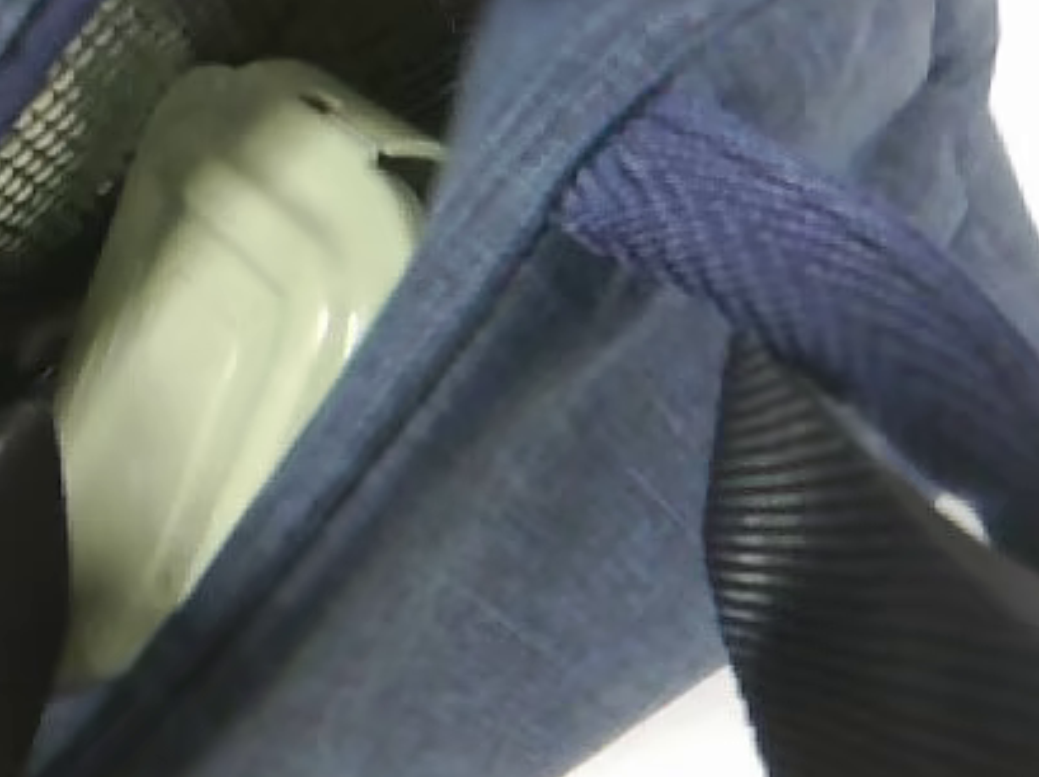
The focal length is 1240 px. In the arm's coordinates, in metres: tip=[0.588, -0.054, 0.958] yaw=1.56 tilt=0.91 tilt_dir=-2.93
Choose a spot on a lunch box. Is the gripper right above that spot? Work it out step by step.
Lunch box: pixel (237, 336)
Going straight down, the gripper lands at: (392, 471)
Error right in the image ≈ -0.038 m
Error up in the image ≈ 0.038 m
Image right, in the arm's axes = (cos(yaw), sin(yaw)) = (cos(1.56), sin(1.56)) = (0.011, 1.000)
Image up, in the arm's axes = (-sin(yaw), cos(yaw)) = (-1.000, 0.011)
Move = error right × image right + error up × image up = -0.038 × (0.011, 1.000) + 0.038 × (-1.000, 0.011) = (-0.038, -0.038) m
Target = tip + move = (0.588, -0.054) + (-0.038, -0.038) = (0.550, -0.092) m
Length of the move = √((-0.038)² + (-0.038)²) = 0.054 m
Lined up (within 0.02 m)? 0.054 ≥ 0.02, so no
